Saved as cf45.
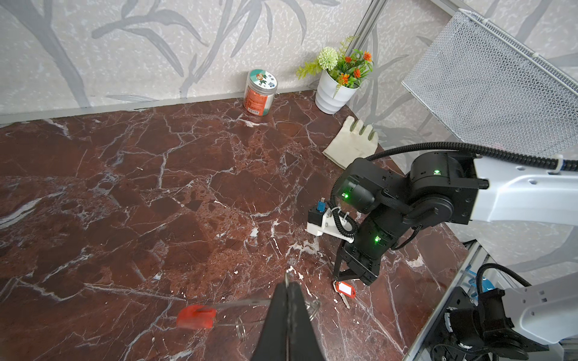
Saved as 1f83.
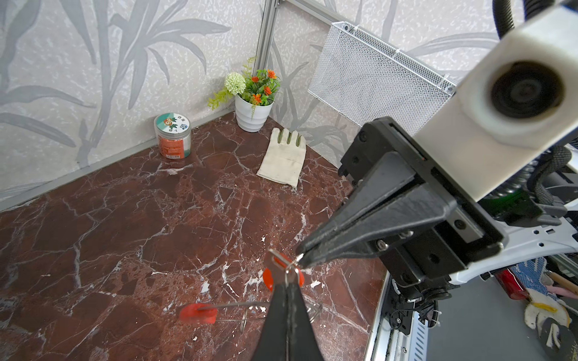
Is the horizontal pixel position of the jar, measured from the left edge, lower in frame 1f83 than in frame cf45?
Yes.
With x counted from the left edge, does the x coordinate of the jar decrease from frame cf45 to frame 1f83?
Yes.
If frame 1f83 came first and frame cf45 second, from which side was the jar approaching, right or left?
Left.
